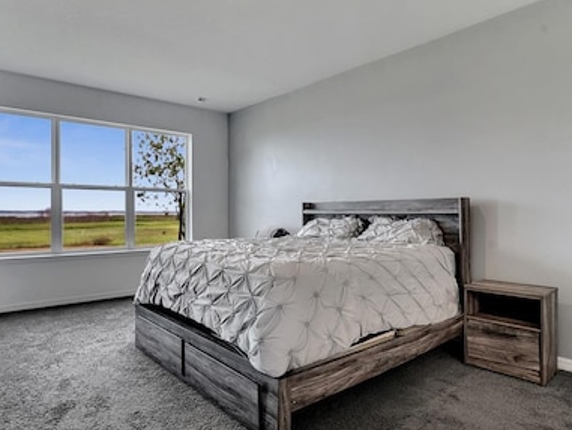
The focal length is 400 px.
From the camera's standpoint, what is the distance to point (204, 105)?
18.7 feet

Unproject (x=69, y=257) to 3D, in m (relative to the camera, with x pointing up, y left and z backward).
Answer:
(-0.50, 2.54, -4.75)

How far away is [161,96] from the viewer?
5255 mm

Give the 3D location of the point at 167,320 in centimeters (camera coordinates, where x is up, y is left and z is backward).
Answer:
(-72, 80, -274)

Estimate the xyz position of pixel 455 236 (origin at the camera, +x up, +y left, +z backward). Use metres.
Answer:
(-0.17, -1.38, -3.17)

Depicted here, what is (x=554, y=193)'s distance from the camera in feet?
8.97

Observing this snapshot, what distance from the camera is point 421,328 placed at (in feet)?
8.44

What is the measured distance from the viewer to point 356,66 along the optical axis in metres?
4.13

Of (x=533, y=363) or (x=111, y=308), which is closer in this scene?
(x=533, y=363)

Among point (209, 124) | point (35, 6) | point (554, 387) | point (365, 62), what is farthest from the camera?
point (209, 124)

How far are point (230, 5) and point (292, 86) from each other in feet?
6.51

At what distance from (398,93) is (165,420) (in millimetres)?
3260

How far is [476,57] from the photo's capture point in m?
3.15

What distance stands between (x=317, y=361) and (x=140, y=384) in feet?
4.28

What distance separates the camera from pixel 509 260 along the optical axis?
9.73ft

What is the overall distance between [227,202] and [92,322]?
2.68 m

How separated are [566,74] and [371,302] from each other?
2.12m

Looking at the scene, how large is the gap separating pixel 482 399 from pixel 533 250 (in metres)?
1.17

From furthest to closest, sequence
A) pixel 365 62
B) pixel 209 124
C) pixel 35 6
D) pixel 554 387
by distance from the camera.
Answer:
pixel 209 124 > pixel 365 62 > pixel 35 6 > pixel 554 387

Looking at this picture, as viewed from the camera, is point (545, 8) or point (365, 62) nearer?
point (545, 8)

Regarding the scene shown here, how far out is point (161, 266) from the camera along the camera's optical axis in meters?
2.96

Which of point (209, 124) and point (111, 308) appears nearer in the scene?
point (111, 308)

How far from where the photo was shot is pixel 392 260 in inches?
99.4
